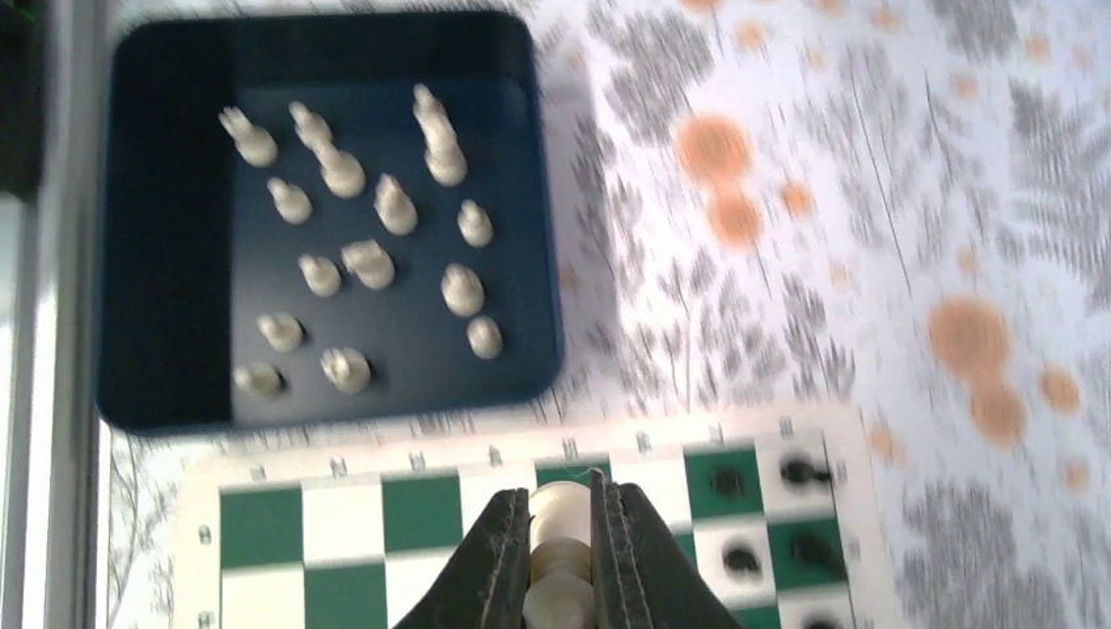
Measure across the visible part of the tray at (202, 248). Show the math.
True span ~ 19.6 cm
Opposite edges: (103, 230), (549, 209)
Span in pixels = sqrt((549 - 103)**2 + (230 - 209)**2) = 446 px
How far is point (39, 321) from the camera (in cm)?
27.0
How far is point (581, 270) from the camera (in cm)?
29.5
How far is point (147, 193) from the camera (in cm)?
25.5
